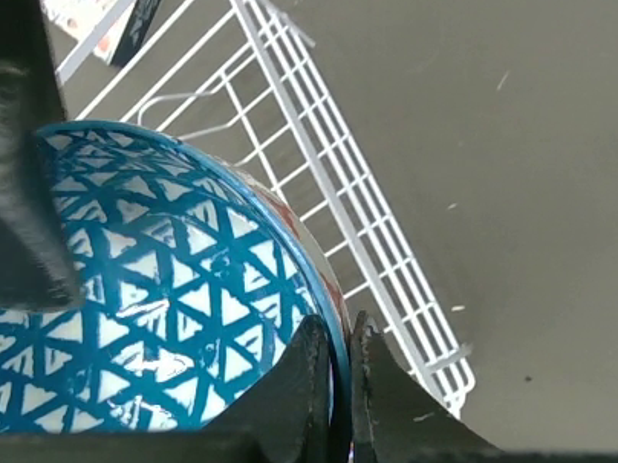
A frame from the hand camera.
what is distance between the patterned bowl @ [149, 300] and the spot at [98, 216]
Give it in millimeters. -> 30 mm
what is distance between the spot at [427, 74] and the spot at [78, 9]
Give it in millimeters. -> 333 mm
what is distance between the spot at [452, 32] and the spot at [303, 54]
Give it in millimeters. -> 109 mm
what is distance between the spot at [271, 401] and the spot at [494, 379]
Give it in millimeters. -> 281 mm
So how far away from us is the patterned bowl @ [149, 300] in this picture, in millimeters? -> 181 mm
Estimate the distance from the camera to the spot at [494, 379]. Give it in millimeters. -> 340 mm
